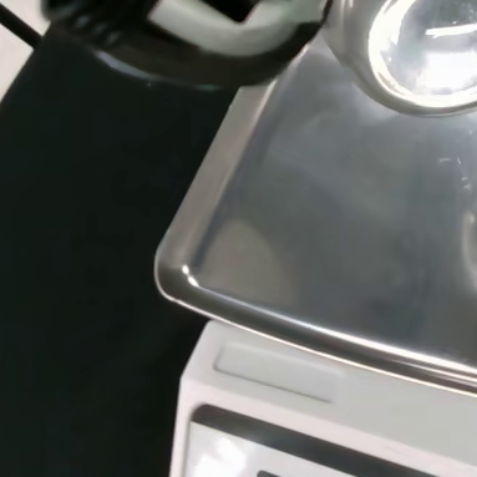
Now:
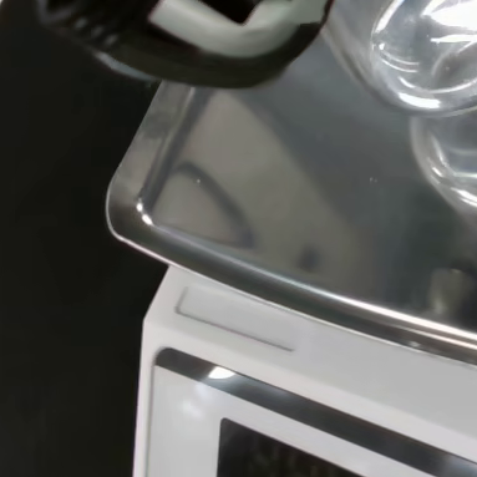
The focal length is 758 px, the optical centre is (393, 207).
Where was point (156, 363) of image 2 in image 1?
[193, 419]
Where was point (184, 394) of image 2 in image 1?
[221, 448]
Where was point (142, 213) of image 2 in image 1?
[188, 275]
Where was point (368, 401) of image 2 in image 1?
[403, 447]
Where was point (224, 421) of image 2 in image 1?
[261, 473]
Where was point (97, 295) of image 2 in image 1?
[115, 365]
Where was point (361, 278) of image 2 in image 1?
[400, 329]
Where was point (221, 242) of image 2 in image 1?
[265, 299]
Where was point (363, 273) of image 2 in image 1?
[401, 324]
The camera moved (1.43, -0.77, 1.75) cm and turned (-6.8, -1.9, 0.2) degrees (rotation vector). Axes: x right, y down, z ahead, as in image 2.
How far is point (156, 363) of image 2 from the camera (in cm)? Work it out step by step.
Same point in image 1: (193, 419)
Lens distortion: small
Without the rotation = (193, 419) rotated by (6.8, 1.9, -0.2) degrees = (225, 324)
Parallax in x = 225 − 156 = 69 px
Pixels from centre = 225 − 393 = -168 px
Depth = (focal length × move right − pixels from centre × move ahead) ÷ parallax = (758 × 1.43 − (-168) × 1.75) ÷ 69 = (1083.94 − (-294)) ÷ 69 = 1377.94 ÷ 69 = 20.0 cm
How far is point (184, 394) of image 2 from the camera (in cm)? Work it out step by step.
Same point in image 1: (221, 448)
Lens distortion: small
Without the rotation = (221, 448) rotated by (6.8, 1.9, -0.2) degrees = (253, 351)
Parallax in x = 253 − 184 = 69 px
Pixels from centre = 253 − 393 = -140 px
Depth = (focal length × move right − pixels from centre × move ahead) ÷ parallax = (758 × 1.43 − (-140) × 1.75) ÷ 69 = (1083.94 − (-245)) ÷ 69 = 1328.94 ÷ 69 = 19.3 cm
